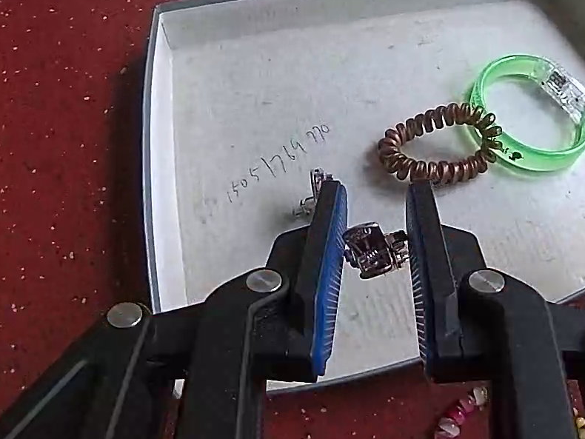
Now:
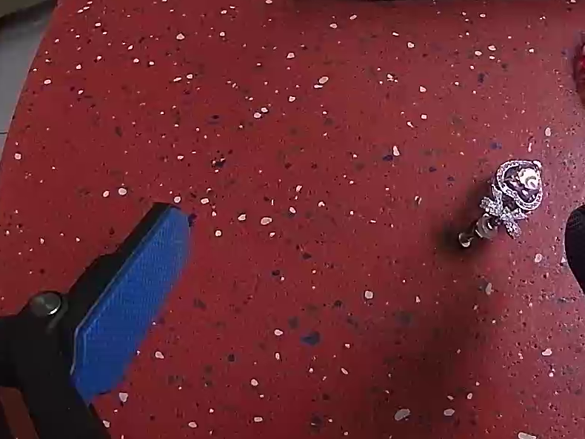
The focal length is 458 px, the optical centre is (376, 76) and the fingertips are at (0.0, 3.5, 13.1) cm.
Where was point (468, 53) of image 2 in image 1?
out of view
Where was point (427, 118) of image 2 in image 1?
out of view
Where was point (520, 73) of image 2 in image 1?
out of view
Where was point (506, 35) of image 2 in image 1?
[350, 430]
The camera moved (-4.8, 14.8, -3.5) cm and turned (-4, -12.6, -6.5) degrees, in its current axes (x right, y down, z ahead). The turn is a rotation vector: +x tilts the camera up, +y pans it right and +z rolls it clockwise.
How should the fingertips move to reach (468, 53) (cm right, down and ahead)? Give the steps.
Same point in image 1: out of view, so can't triangulate
Depth ~ 18.0 cm
Right of the camera = (x - centre x) * depth / focal length = (468 - 376) * 18.0 / 458 = 3.6 cm
Down from the camera = (y - centre y) * depth / focal length = (53 - 76) * 18.0 / 458 = -0.9 cm
Offset = (right, down, depth) - fingertips = (3.6, -0.9, 18.0) - (0.0, 3.5, 13.1) = (3.6, -4.4, 4.9) cm
Would the fingertips close on that exact spot? no
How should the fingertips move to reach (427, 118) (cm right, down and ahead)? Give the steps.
Same point in image 1: out of view, so can't triangulate
Depth ~ 16.2 cm
Right of the camera = (x - centre x) * depth / focal length = (427 - 376) * 16.2 / 458 = 1.8 cm
Down from the camera = (y - centre y) * depth / focal length = (118 - 76) * 16.2 / 458 = 1.5 cm
Offset = (right, down, depth) - fingertips = (1.8, 1.5, 16.2) - (0.0, 3.5, 13.1) = (1.8, -2.0, 3.1) cm
Would the fingertips close on that exact spot? no
